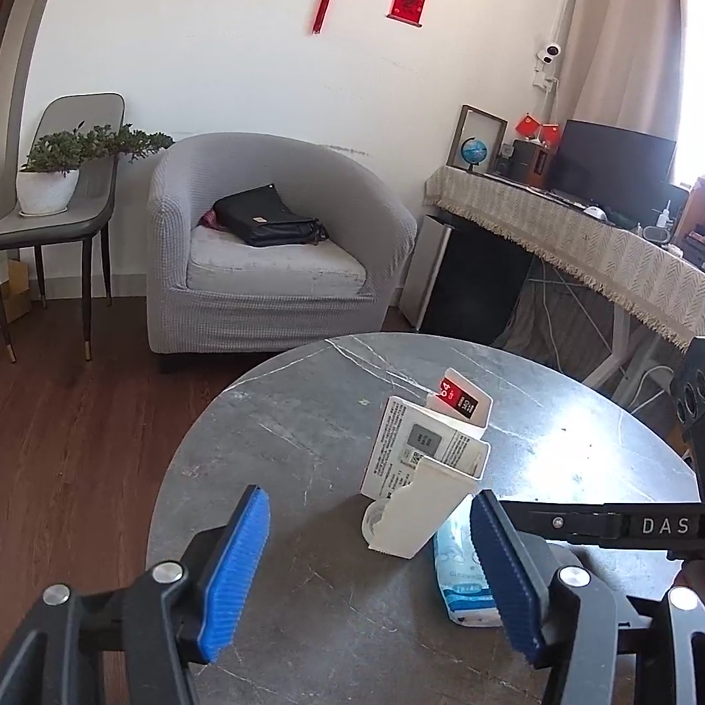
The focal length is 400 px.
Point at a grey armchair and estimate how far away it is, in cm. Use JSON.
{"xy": [265, 253], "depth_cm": 100.1}
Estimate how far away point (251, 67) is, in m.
1.043
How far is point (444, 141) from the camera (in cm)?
145.2
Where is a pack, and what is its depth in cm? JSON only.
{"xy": [460, 581], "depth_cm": 17.3}
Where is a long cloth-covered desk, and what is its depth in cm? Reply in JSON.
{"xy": [667, 286], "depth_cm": 72.0}
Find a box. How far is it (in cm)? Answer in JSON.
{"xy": [424, 476], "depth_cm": 15.4}
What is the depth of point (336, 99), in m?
1.222
